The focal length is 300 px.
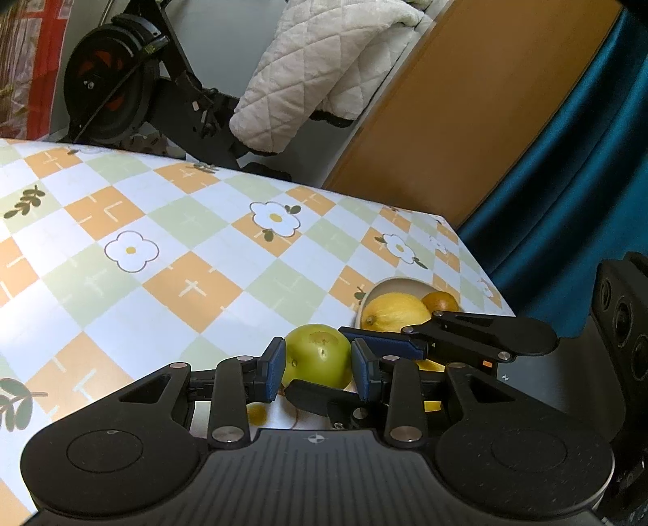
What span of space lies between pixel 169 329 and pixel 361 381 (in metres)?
0.13

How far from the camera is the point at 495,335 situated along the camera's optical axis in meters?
0.15

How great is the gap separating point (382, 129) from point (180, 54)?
67.7 cm

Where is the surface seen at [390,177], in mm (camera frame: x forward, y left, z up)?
(588, -151, 197)

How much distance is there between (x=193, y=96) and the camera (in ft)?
1.97

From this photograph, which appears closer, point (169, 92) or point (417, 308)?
point (417, 308)

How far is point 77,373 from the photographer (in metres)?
0.12

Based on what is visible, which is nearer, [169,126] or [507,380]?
[507,380]

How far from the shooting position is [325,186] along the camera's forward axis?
24.98 inches

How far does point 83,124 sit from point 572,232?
1.50 metres

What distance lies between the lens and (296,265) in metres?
0.28

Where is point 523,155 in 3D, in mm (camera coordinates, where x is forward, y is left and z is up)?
(502, -446, 255)

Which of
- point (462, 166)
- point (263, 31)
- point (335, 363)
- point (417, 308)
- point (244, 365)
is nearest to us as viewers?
point (244, 365)

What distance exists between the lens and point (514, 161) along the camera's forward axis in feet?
1.69

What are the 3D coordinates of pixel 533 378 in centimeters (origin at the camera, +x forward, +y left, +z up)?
(11.5, -10.8, -5.2)

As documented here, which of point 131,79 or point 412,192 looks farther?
point 131,79

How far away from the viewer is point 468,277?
45.6 centimetres

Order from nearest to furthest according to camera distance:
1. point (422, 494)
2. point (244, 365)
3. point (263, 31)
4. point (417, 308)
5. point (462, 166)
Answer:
point (422, 494), point (244, 365), point (417, 308), point (462, 166), point (263, 31)

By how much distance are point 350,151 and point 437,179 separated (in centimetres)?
19.1

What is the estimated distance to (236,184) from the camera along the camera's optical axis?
31.8 centimetres

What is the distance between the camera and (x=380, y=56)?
0.57 m

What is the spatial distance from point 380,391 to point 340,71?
66.1cm

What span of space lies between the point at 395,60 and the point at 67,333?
0.79m
